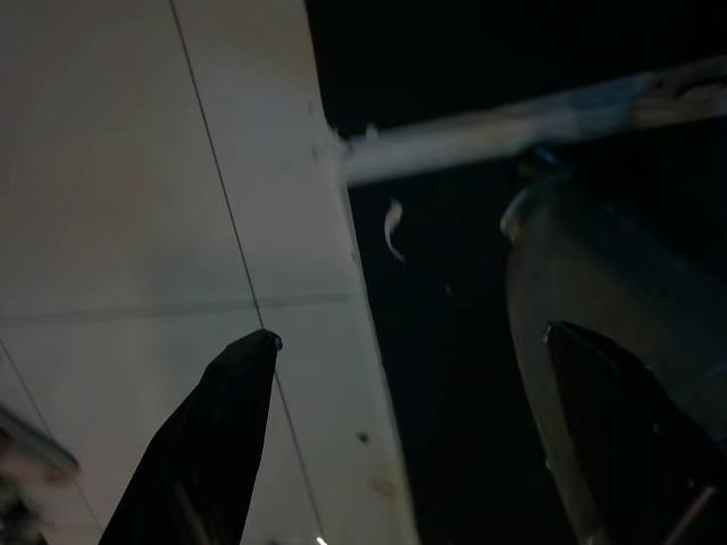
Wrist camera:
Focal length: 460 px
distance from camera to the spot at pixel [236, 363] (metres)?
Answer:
about 0.088 metres
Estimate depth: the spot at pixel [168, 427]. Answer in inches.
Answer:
about 2.9 inches
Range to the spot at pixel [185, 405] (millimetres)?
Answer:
about 78 millimetres
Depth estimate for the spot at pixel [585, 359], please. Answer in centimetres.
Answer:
about 9.2 centimetres
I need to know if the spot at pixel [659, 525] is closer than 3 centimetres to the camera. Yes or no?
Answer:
no
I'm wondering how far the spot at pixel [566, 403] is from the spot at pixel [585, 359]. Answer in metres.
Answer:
about 0.012 metres
